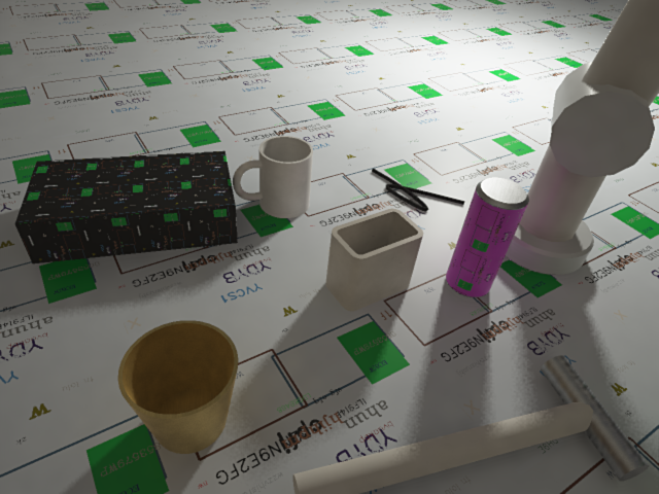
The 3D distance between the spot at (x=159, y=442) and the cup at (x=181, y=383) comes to 0.05 m.
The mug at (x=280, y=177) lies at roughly 0.59 m from the camera.
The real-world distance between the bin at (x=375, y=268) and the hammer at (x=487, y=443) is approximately 0.19 m.
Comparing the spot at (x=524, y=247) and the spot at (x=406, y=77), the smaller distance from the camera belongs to the spot at (x=524, y=247).
